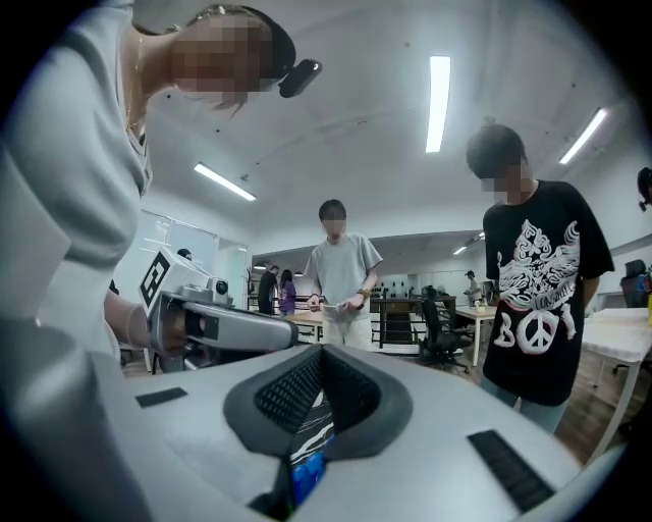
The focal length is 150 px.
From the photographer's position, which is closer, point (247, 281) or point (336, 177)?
point (336, 177)

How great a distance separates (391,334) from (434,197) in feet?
8.650

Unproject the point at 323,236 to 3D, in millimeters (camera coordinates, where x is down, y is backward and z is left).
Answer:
(-646, -3024, 36)

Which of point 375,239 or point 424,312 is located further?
point 375,239

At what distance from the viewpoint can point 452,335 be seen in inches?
60.86

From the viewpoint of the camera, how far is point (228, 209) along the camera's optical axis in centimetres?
326.1

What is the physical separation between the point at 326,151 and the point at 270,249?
2.400 m

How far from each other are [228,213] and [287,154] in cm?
210.2

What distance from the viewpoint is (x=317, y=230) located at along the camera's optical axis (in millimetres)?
3072

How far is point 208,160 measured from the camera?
2.015 m

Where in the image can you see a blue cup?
(306, 475)

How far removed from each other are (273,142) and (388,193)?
2.131 m

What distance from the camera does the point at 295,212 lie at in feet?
10.617

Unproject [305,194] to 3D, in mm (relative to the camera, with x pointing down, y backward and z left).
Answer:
(-1607, -3126, 435)

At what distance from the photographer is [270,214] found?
3.517 m

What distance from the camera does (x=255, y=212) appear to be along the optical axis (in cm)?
375.7

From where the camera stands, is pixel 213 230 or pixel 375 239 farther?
pixel 213 230

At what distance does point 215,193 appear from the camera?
113.37 inches
